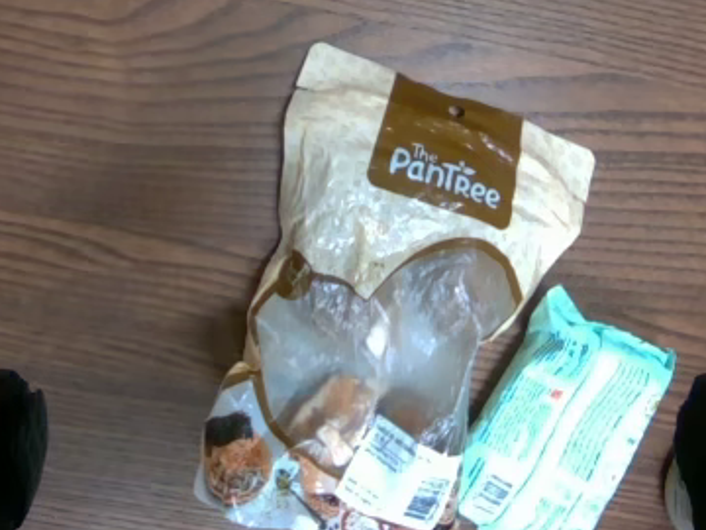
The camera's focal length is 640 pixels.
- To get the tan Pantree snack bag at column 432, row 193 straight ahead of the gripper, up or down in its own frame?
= down
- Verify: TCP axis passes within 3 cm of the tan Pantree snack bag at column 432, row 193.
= nope
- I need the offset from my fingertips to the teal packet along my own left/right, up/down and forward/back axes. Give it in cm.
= right 10.4, down 16.6, forward 15.0
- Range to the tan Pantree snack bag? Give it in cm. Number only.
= 28.5
